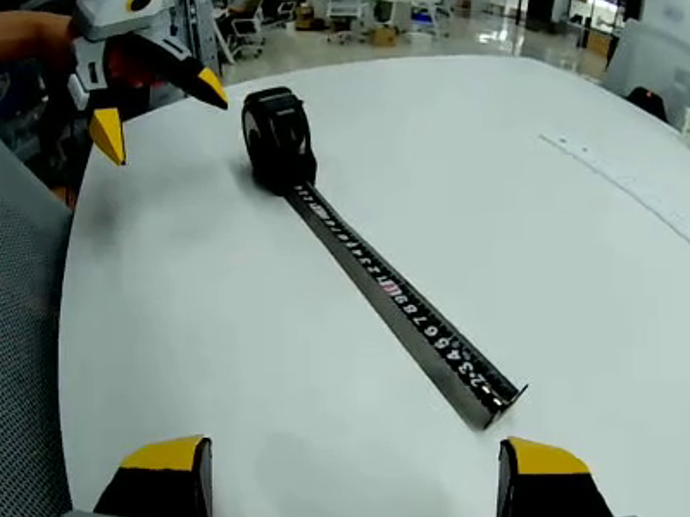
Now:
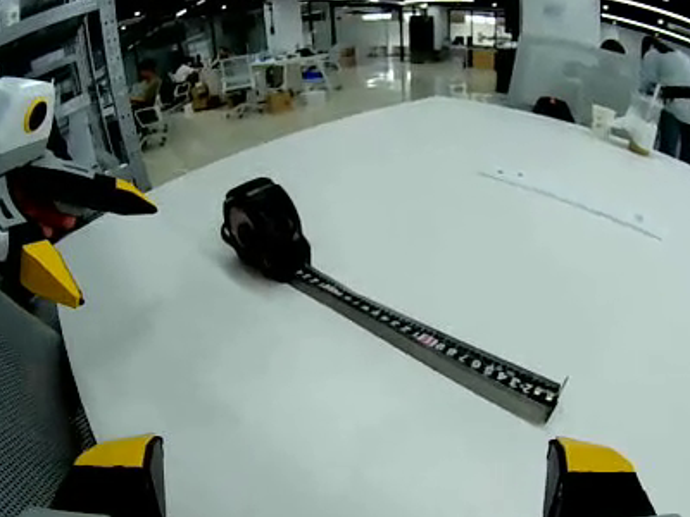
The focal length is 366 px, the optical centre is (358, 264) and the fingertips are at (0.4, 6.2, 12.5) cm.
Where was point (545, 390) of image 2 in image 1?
[496, 392]
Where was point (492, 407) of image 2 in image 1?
[430, 387]
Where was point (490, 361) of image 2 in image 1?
[449, 333]
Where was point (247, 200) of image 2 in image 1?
[259, 106]
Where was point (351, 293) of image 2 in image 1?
[337, 219]
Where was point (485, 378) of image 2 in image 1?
[434, 350]
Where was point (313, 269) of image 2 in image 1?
[313, 188]
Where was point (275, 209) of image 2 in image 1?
[284, 119]
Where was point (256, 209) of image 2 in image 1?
[265, 116]
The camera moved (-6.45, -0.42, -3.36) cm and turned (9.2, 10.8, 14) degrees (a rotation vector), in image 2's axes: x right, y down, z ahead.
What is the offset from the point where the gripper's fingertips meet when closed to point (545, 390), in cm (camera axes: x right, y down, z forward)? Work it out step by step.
Same point in image 1: (496, 392)
Lens distortion: too large to triangulate
Depth by eye ≈ 20.6 cm
Right of the camera ≈ 12.2 cm
Down from the camera ≈ 8.2 cm
Offset = (right, down, depth) - fingertips = (12.2, 8.2, 20.6) - (0.4, 6.2, 12.5) = (11.8, 2.0, 8.1) cm
Between the fingers? no
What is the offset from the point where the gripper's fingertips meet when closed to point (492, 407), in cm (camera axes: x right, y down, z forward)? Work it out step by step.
Same point in image 1: (430, 387)
Lens distortion: too large to triangulate
Depth by eye ≈ 21.4 cm
Right of the camera ≈ 8.7 cm
Down from the camera ≈ 9.3 cm
Offset = (right, down, depth) - fingertips = (8.7, 9.3, 21.4) - (0.4, 6.2, 12.5) = (8.3, 3.1, 8.9) cm
Between the fingers? no
